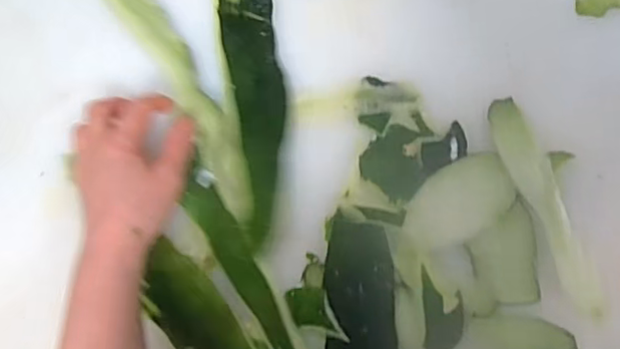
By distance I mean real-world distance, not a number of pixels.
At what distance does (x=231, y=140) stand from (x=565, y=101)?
245mm

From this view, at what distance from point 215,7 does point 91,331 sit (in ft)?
0.820

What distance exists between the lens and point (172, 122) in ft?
1.447

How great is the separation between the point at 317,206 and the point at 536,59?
0.631 feet

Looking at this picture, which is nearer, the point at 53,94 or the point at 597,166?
the point at 597,166

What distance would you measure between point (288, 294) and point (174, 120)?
0.508ft

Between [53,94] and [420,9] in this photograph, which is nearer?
[420,9]

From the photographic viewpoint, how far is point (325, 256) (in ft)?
1.485

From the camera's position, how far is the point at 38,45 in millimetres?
488

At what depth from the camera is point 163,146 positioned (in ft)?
1.397

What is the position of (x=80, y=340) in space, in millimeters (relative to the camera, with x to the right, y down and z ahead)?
(-142, 102, 374)

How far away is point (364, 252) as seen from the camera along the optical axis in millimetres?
448

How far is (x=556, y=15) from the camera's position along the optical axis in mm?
438

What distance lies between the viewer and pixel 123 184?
0.402 m

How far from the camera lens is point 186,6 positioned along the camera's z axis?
1.521ft

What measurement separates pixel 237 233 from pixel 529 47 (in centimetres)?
25.4

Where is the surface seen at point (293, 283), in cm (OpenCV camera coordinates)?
(-1.3, 8.1, 45.8)

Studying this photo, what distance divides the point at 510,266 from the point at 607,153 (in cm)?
10.6

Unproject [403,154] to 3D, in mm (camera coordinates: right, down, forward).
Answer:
(68, -15, 446)

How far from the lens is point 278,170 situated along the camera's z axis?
0.455m

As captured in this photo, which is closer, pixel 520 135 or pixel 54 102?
pixel 520 135
